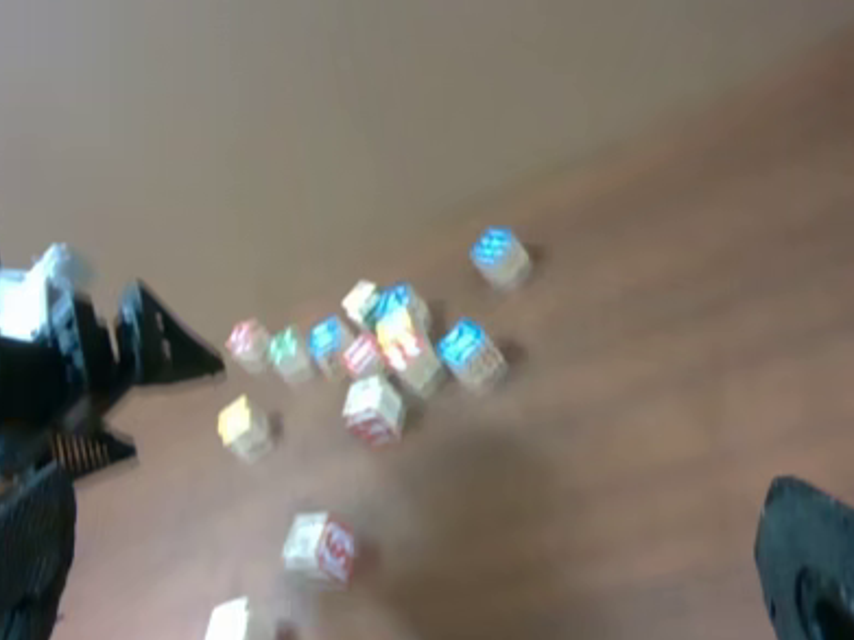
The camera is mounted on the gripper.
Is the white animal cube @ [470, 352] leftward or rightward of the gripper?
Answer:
That's right.
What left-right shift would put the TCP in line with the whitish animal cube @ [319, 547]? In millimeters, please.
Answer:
From here, 60 millimeters left.
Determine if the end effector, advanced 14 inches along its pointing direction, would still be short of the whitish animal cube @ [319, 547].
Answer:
no
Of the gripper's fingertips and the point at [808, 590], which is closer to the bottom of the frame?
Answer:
The point at [808, 590] is nearer the bottom of the frame than the gripper's fingertips.
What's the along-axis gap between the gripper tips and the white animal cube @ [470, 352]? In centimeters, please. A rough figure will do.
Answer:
34 centimeters.
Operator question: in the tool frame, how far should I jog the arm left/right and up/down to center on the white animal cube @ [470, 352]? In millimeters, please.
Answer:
Shift 34 millimeters right and 191 millimeters down.
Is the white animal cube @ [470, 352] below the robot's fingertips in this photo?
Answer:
No.
